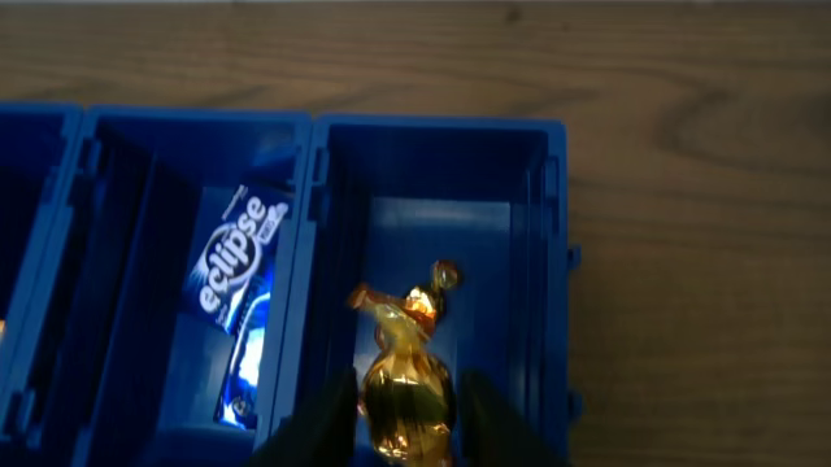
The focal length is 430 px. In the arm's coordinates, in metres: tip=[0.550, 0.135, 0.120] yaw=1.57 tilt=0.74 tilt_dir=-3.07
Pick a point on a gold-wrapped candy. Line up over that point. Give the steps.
Gold-wrapped candy: pixel (404, 370)
Going straight down, the gripper lands at: (414, 367)
Gap right in the image ≈ -0.001 m
Gap up in the image ≈ 0.000 m
Image right, in the arm's axes = (cos(yaw), sin(yaw)) = (cos(1.57), sin(1.57)) = (0.001, 1.000)
Image up, in the arm's axes = (-sin(yaw), cos(yaw)) = (-1.000, 0.001)
Move = gap right × image right + gap up × image up = -0.001 × (0.001, 1.000) + 0.000 × (-1.000, 0.001) = (0.000, -0.001) m
New position = tip + move = (0.550, 0.135) + (0.000, -0.001) = (0.550, 0.134) m
Distance to move = √(0.000² + (-0.001)²) = 0.001 m
Lined up before the move (within 0.02 m)? 0.001 < 0.02, so yes
